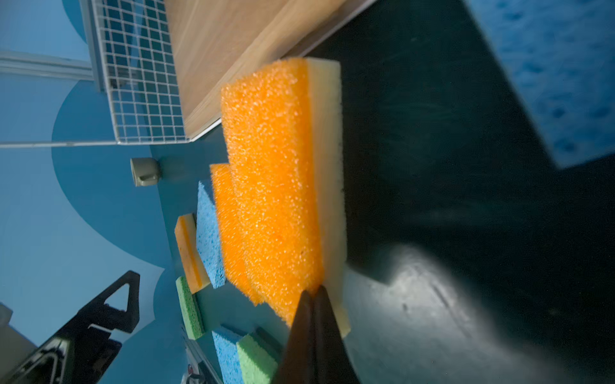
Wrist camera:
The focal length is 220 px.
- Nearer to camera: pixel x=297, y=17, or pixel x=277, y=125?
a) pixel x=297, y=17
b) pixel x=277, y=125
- b
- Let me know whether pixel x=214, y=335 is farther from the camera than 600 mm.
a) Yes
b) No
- b
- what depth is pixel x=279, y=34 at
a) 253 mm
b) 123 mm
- b
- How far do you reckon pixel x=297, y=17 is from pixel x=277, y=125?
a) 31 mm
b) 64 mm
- b
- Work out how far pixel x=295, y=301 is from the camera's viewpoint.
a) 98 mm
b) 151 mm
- a
